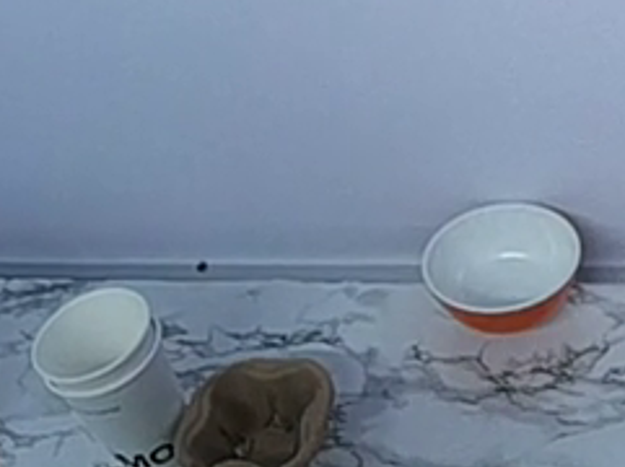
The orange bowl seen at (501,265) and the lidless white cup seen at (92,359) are 31 cm apart.
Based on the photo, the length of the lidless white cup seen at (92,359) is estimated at 12 cm.
